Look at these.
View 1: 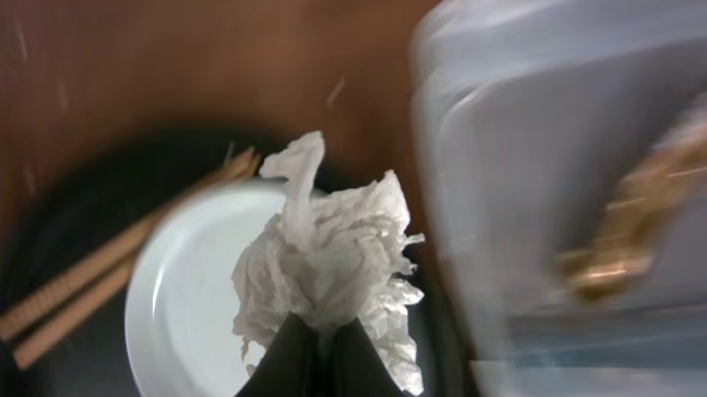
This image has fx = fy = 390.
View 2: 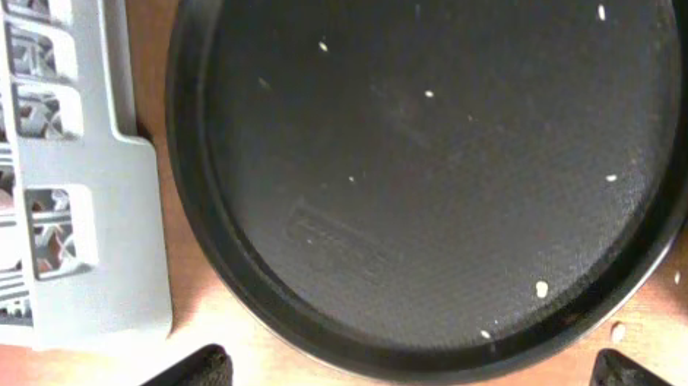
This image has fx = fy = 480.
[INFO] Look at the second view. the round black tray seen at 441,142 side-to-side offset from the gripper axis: 2.0 cm to the right
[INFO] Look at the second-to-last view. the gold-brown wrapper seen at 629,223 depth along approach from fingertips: 13.2 cm
